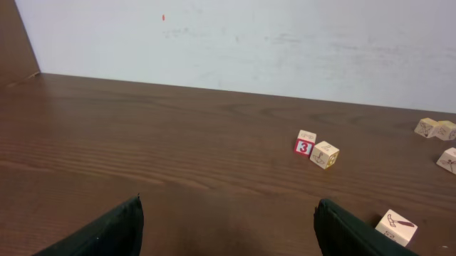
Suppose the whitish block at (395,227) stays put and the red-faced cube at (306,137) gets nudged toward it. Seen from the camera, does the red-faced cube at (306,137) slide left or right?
Right.

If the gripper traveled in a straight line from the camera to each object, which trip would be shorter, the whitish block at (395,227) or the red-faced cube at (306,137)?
The whitish block.

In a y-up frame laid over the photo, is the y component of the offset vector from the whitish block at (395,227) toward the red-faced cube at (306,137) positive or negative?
Positive.

